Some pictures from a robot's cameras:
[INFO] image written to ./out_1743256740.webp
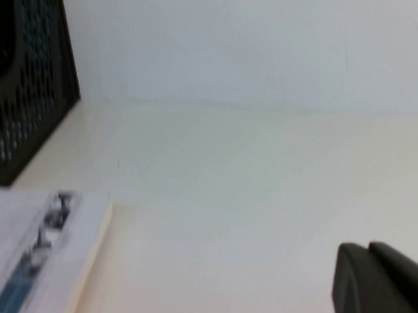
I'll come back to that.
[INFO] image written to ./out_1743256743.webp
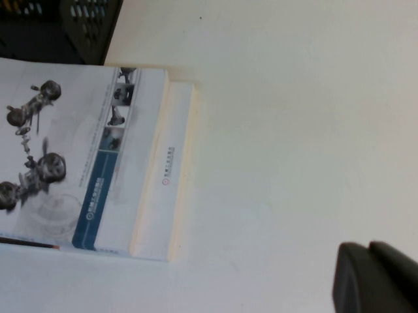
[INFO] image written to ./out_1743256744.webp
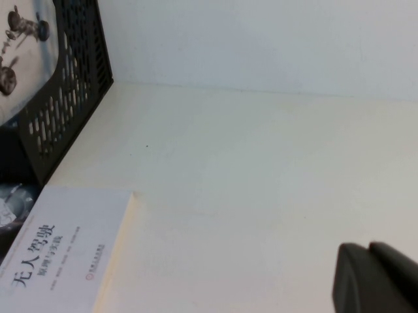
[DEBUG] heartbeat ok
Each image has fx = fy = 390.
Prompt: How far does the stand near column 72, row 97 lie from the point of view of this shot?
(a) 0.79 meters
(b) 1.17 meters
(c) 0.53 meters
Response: (c)

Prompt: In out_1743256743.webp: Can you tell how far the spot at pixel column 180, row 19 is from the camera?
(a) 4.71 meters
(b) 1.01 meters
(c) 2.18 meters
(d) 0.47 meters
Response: (d)

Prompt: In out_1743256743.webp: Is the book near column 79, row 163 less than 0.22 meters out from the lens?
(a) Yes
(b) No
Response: (b)

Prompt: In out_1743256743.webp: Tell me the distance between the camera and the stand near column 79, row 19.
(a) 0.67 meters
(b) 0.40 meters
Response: (b)

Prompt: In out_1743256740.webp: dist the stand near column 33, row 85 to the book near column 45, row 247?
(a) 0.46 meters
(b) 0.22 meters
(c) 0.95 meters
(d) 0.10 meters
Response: (b)

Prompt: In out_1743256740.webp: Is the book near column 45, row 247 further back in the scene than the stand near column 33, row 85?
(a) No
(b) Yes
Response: (a)

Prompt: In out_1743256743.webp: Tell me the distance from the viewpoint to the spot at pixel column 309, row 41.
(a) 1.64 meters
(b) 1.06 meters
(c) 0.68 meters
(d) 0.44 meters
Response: (d)

